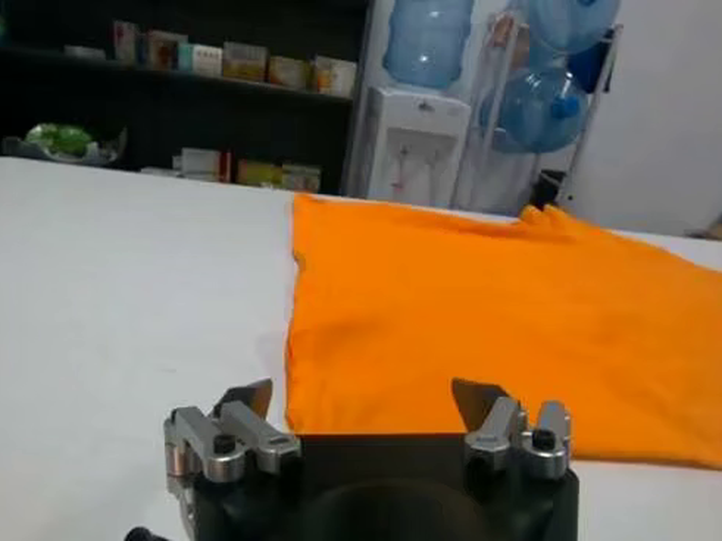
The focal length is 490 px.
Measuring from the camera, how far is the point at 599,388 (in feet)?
1.125

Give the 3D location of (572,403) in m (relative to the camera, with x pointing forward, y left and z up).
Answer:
(0.322, -0.139, -0.088)

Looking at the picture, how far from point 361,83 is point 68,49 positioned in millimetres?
1006

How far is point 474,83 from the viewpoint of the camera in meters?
1.841

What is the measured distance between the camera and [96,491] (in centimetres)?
21.3

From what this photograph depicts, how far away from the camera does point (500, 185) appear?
2080 millimetres

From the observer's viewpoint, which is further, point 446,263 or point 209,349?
point 446,263

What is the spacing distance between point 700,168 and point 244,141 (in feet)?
6.404

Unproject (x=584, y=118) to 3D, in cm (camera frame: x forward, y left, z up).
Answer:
(158.5, -72.2, 49.2)

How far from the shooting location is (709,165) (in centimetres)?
213.8

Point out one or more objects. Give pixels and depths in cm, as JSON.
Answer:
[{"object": "shirt", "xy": [533, 324], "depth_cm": 41.4}]

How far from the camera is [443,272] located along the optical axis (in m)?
0.475

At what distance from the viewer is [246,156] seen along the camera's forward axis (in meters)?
1.882

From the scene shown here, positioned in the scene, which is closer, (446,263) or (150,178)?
(446,263)

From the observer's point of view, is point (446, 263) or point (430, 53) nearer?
point (446, 263)

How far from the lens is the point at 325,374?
0.998 feet

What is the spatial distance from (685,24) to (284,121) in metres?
1.570

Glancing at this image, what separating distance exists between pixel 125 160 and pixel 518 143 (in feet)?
4.707
